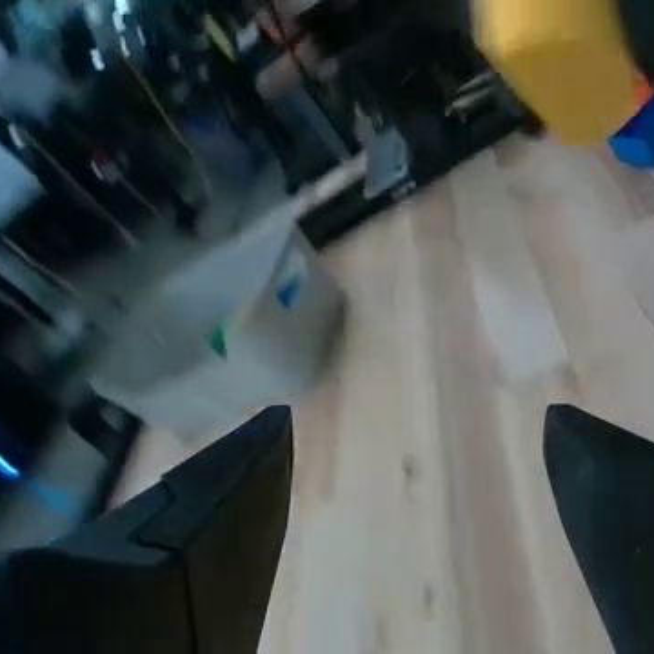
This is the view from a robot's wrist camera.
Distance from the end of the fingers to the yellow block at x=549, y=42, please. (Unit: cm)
8.0 cm

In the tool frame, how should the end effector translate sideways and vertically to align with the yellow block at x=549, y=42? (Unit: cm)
right 2.6 cm / up 7.0 cm

